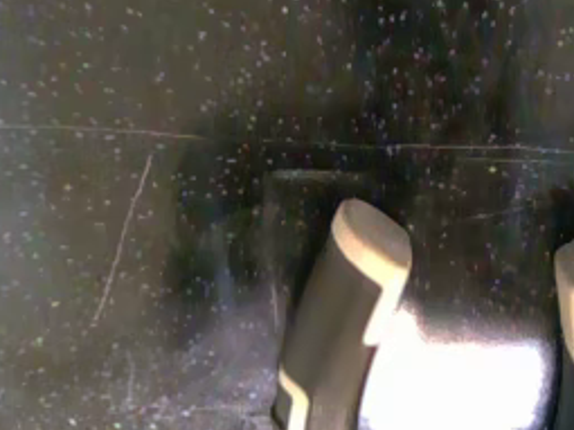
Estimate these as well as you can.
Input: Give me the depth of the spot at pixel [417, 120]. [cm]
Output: Approximately 11 cm
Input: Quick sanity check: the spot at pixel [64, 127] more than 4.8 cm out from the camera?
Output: Yes
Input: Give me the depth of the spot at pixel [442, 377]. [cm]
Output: Approximately 12 cm
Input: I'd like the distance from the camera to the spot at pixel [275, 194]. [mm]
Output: Approximately 113 mm
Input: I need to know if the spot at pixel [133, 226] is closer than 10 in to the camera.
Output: Yes
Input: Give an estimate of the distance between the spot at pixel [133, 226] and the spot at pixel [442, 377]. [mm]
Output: Approximately 55 mm
